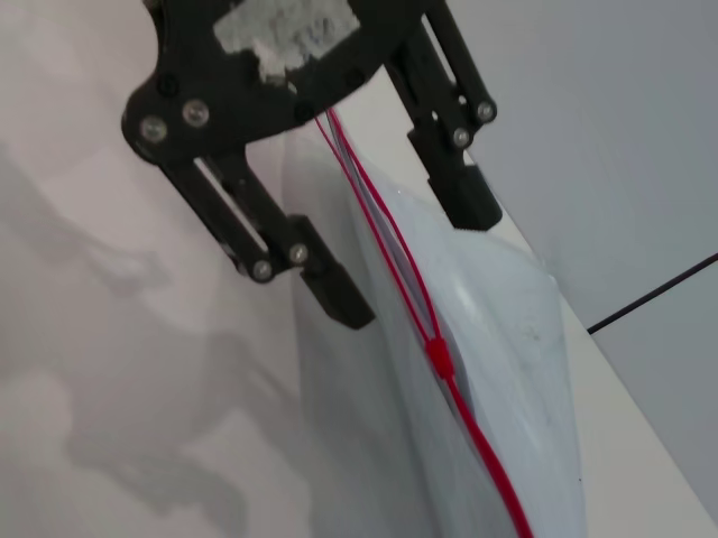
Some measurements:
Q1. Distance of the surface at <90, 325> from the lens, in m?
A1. Roughly 0.267 meters from the viewpoint.

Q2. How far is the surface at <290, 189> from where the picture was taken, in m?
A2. About 0.365 meters from the camera.

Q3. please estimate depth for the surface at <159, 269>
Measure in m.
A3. It's 0.296 meters away.

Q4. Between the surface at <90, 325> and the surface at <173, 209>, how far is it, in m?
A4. ~0.073 meters

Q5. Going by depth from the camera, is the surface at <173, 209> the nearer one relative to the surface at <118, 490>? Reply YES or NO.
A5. NO.

